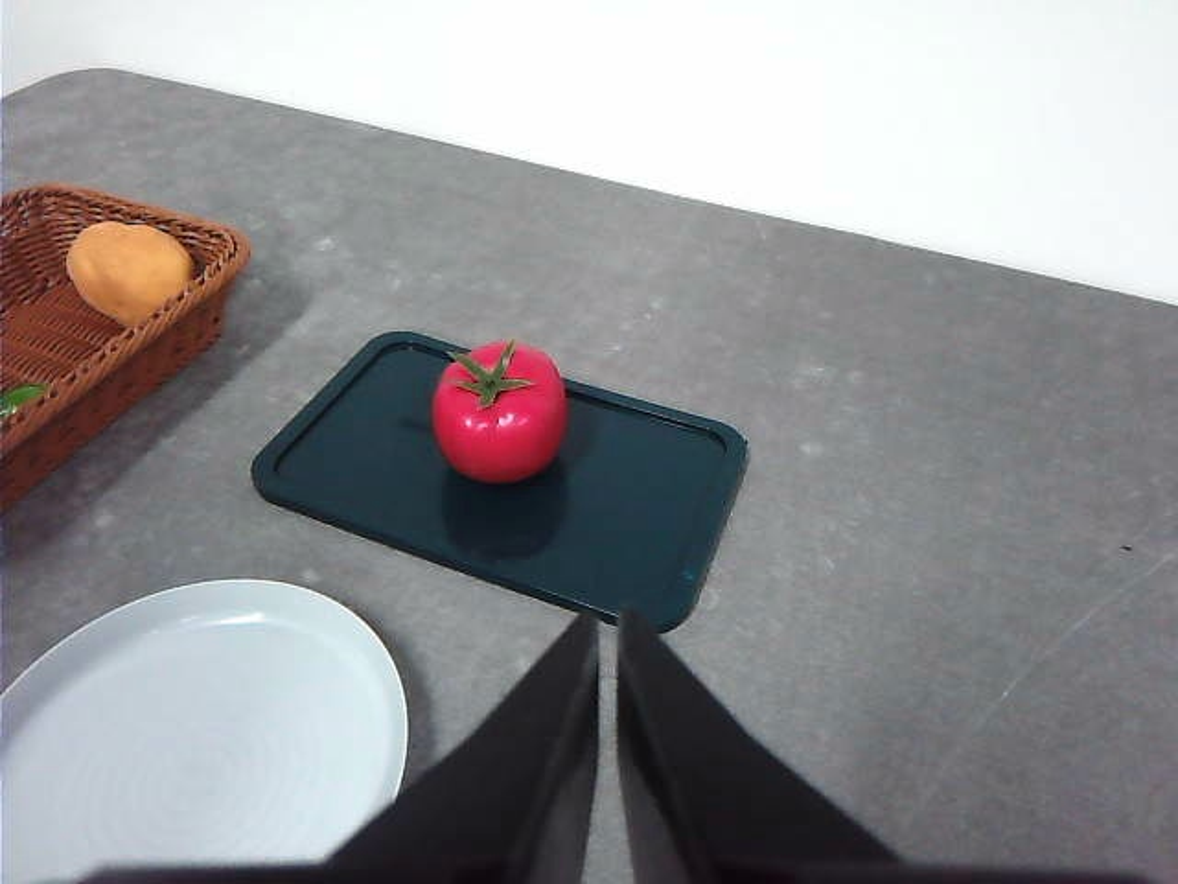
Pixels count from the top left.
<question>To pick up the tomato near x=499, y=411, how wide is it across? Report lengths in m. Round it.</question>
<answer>about 0.08 m</answer>
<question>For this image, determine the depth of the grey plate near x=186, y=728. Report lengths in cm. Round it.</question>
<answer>about 38 cm</answer>
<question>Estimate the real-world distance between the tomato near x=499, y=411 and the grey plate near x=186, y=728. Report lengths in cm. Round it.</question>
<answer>about 21 cm</answer>
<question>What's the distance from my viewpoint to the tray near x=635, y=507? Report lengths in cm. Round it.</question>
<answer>about 49 cm</answer>
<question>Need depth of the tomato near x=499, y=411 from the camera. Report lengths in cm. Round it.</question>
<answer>about 45 cm</answer>
